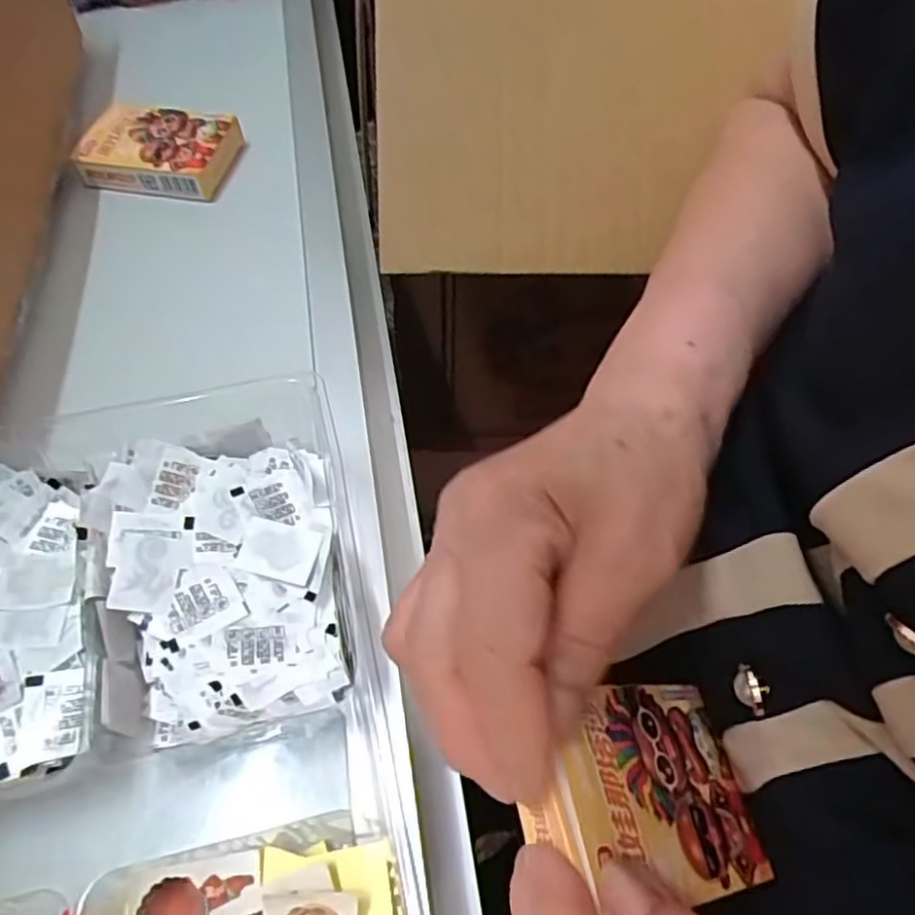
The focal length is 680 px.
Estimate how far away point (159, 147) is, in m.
0.44
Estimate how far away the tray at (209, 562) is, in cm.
28.4
